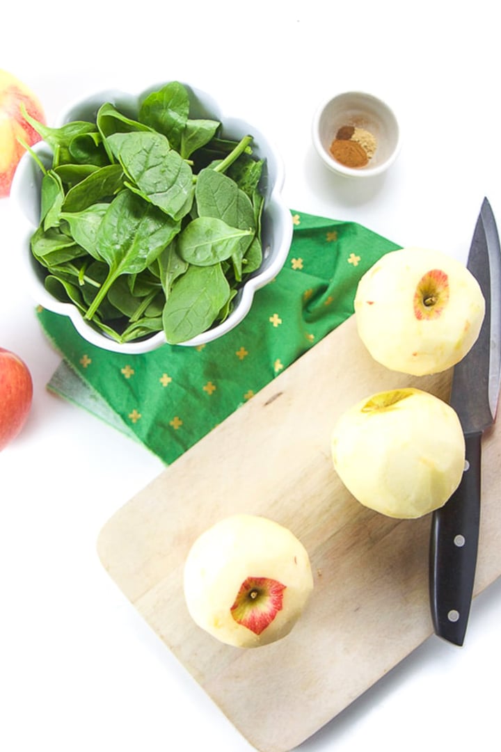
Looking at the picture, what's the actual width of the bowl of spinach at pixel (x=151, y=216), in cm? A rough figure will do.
15 cm.

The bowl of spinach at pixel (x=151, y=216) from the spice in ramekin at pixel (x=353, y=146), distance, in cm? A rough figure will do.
17 cm.

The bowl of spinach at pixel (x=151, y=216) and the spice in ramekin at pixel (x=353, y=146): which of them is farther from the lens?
The spice in ramekin.

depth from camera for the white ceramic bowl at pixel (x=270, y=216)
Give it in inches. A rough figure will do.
24 in.

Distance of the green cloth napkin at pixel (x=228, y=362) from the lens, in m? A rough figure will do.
0.66 m.

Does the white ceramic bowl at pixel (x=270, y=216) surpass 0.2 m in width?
No.

